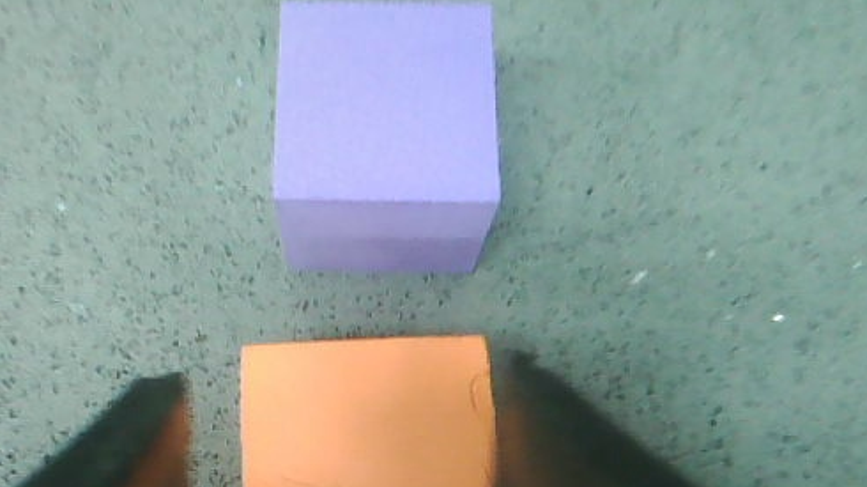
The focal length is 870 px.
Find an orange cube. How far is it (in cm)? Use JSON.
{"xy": [372, 468], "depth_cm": 20.9}
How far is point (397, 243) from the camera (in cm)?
25.9
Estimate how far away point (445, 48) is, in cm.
24.6
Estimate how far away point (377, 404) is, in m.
0.215
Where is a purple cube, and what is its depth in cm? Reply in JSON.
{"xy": [386, 133], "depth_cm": 23.7}
